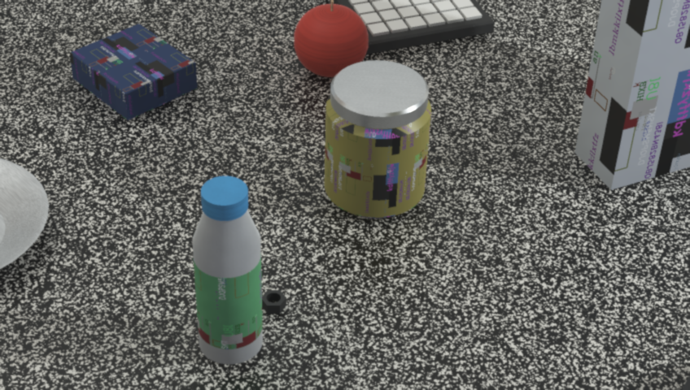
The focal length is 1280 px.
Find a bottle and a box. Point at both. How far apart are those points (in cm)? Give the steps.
Bottle: at (228, 274), depth ≈ 83.6 cm
Box: at (133, 71), depth ≈ 111.5 cm
Gap across the image ≈ 19.2 cm
Depth gap = 111.5 − 83.6 = 27.9 cm
Total distance = √(gap across the image² + depth gap²) = √(19.2² + 27.9²) = 33.9 cm
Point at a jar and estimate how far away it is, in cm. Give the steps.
Pixel: (377, 139)
Opposite edges: (376, 218), (379, 60)
Size in pixels = √((379 − 376)² + (218 − 60)²) = 158 px
Real size ≈ 12.3 cm
Depth = focal length × real size ÷ size in pixels = 1280 × 12.3 ÷ 158 = 99.6 cm
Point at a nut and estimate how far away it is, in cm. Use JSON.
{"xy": [273, 297], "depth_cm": 93.8}
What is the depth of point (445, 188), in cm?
104.7
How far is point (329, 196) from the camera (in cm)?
102.1
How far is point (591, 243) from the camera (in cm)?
99.9
